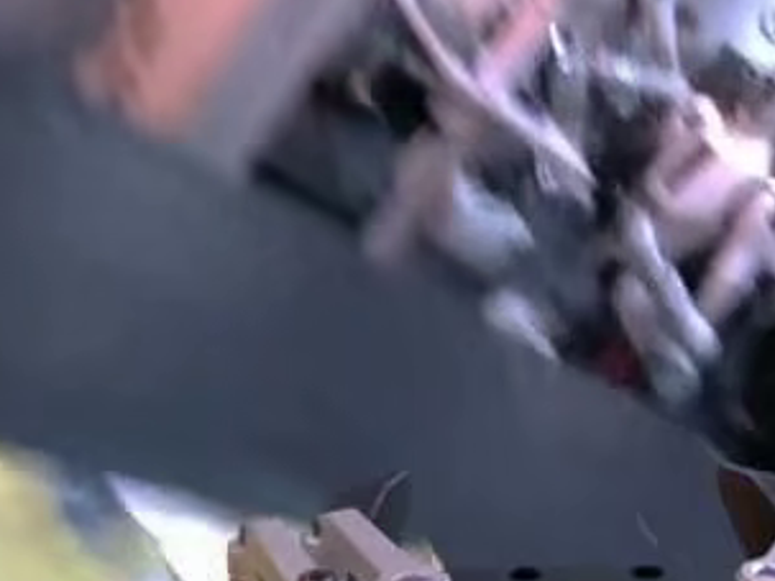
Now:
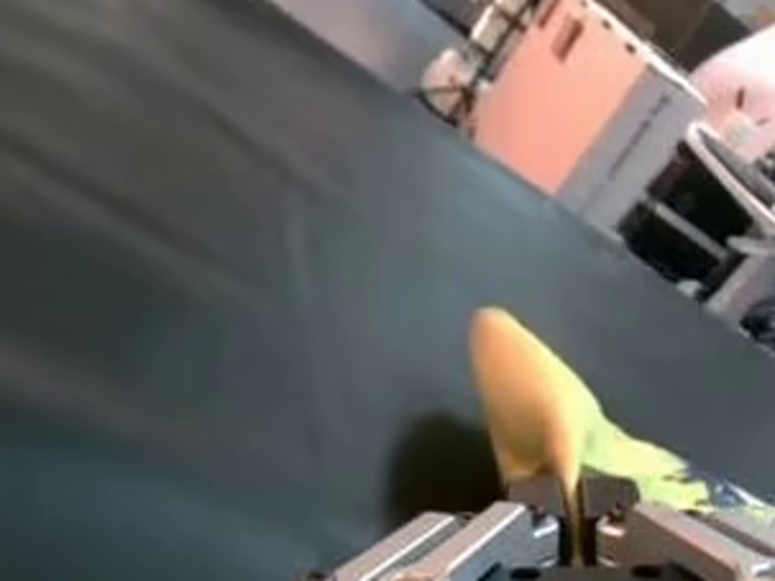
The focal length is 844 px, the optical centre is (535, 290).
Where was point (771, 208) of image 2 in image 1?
[473, 73]
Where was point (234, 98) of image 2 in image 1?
out of view
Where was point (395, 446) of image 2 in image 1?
out of view
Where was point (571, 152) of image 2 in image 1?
[234, 8]
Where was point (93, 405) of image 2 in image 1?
out of view
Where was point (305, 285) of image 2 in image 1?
out of view
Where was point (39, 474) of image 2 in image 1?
out of view
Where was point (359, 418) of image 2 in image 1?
out of view
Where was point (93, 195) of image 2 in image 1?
out of view
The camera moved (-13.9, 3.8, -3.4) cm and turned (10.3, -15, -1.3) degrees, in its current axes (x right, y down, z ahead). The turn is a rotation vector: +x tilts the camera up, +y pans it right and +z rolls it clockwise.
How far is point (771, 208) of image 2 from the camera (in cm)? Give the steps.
Match in image 1: (473, 73)
Lens distortion: small
Corrected for the turn = (473, 73) rotated by (-10.3, 15, 1.3) degrees = (698, 229)
Shift in x = 698 - 771 = -73 px
Pixels from centre = 698 - 535 = 163 px
Depth = (focal length * move right - pixels from centre * move ahead) / shift = (844 * (-13.9) - 163 * (-3.4)) / (-73) = (-11731.6 - (-554.2)) / (-73) = -11177.4 / (-73) = 153.1 cm
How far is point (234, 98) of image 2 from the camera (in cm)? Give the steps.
Match in image 1: out of view, so can't triangulate
Depth ≈ 38.1 cm
